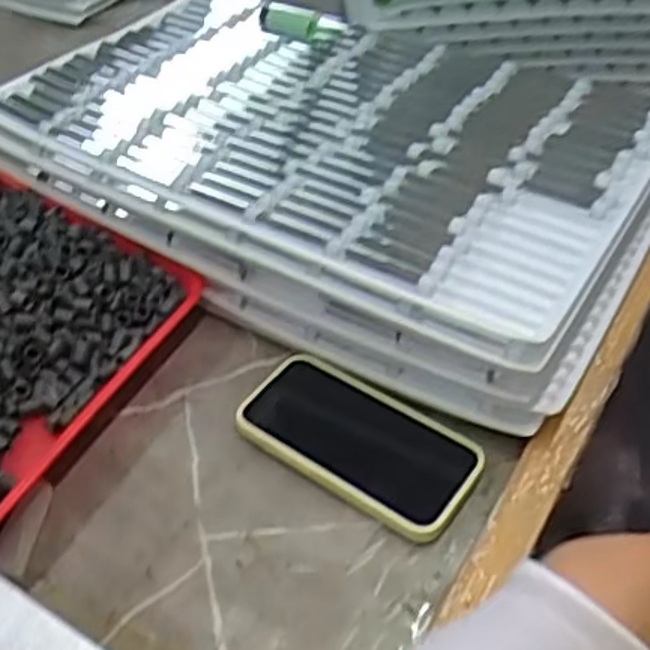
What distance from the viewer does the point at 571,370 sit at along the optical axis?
22.01 inches

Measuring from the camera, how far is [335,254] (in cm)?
54.9

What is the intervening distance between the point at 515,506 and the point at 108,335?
29.9 centimetres

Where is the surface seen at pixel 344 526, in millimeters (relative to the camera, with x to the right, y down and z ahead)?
(11, 121, 515)

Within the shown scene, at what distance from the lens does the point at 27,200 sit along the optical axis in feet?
2.13

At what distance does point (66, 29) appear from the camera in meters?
1.00

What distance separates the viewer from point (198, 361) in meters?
0.61

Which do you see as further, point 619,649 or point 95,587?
point 95,587

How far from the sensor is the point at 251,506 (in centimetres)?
52.4

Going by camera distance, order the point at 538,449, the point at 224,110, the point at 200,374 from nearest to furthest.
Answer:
the point at 538,449, the point at 200,374, the point at 224,110

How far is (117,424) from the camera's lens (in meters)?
0.57

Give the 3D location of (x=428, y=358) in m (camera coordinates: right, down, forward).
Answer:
(0.065, 0.021, 0.542)

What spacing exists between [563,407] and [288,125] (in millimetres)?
302

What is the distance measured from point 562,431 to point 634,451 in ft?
1.72

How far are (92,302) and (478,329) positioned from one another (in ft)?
0.90

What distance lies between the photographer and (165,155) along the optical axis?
0.63 metres

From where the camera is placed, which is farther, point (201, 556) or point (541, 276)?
point (541, 276)

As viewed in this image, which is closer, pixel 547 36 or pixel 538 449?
pixel 538 449

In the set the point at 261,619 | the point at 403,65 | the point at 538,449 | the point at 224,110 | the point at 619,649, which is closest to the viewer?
the point at 619,649

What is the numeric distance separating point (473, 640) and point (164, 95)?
0.51m

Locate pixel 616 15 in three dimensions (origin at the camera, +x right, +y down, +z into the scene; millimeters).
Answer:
(272, -289, 796)

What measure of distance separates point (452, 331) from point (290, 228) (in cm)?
13.0

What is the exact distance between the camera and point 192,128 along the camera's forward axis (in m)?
0.66
